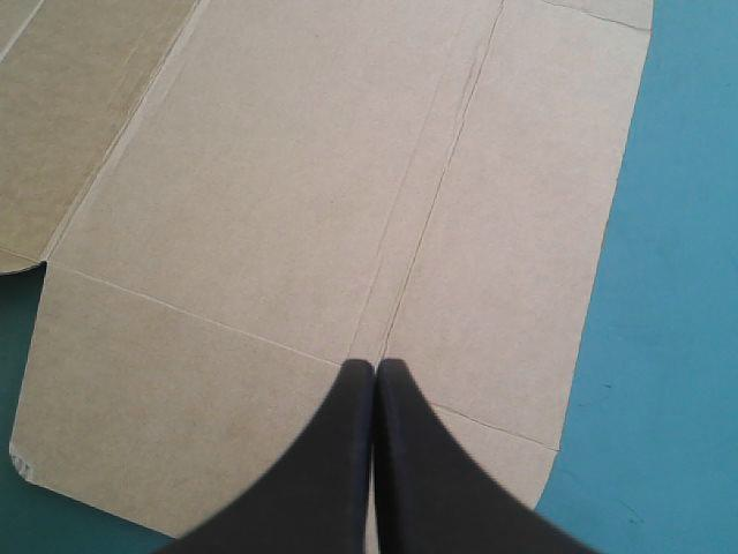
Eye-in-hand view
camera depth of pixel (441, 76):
36 centimeters
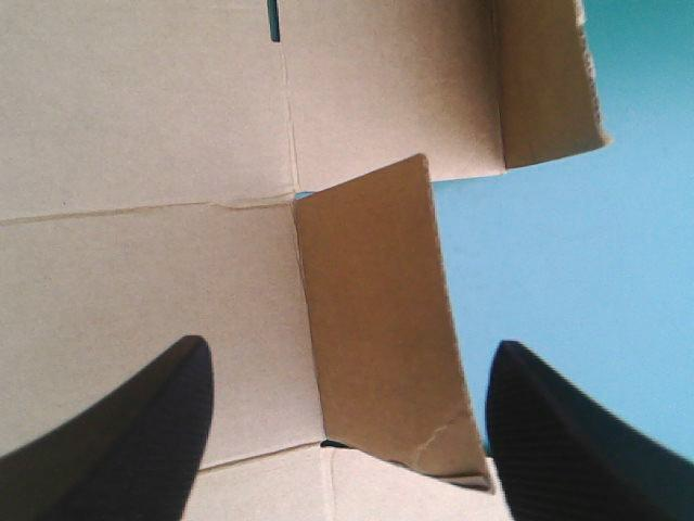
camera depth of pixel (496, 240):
25 centimeters
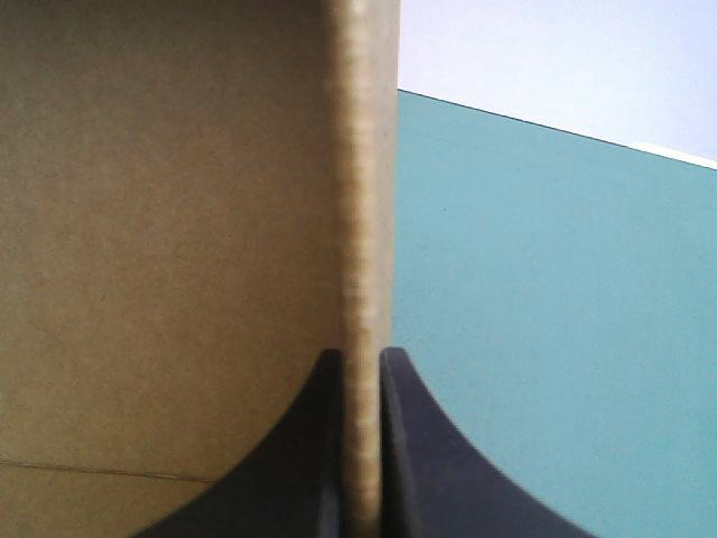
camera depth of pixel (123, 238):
17 centimeters
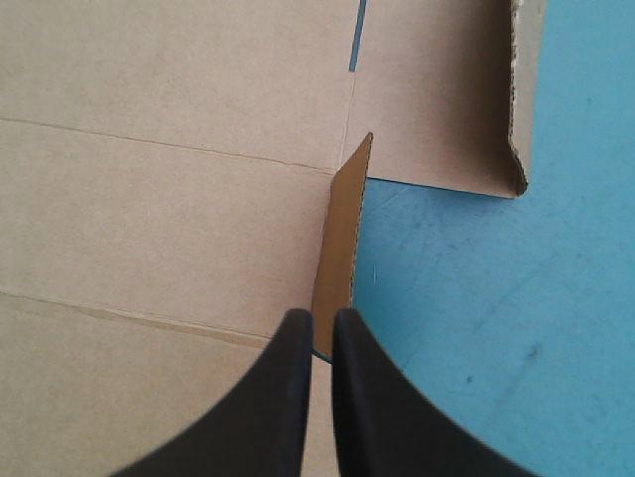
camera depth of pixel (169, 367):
28 centimeters
